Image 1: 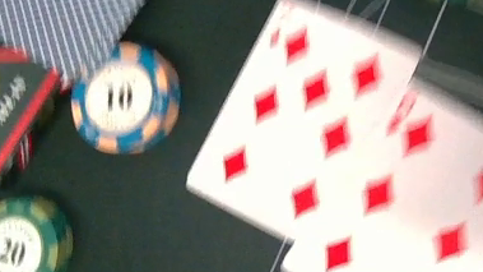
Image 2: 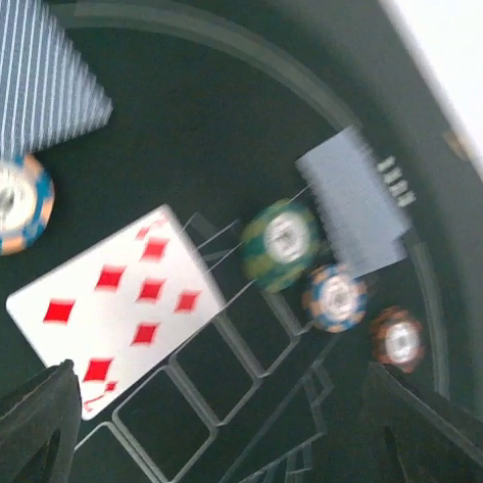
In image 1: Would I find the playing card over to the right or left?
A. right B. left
A. right

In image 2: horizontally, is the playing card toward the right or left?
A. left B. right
A. left

